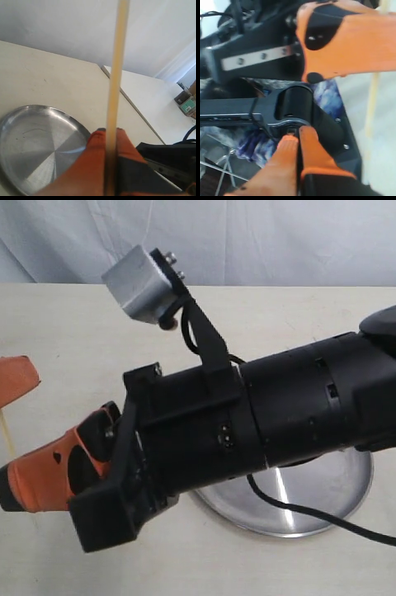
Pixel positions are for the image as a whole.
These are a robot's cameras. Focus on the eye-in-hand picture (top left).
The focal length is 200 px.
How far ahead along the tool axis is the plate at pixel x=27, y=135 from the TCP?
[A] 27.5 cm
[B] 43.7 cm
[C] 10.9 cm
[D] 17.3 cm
[A] 27.5 cm
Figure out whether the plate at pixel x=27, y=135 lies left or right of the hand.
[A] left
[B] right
[A] left
